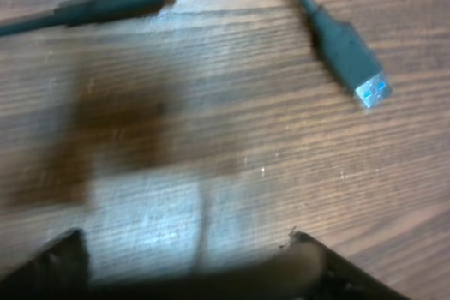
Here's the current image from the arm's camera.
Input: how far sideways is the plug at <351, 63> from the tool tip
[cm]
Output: 6.8 centimetres to the right.
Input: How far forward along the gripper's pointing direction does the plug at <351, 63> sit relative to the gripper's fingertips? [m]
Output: About 0.049 metres.
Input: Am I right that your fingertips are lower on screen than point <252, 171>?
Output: Yes.
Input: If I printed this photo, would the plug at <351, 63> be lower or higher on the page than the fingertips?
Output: Higher.
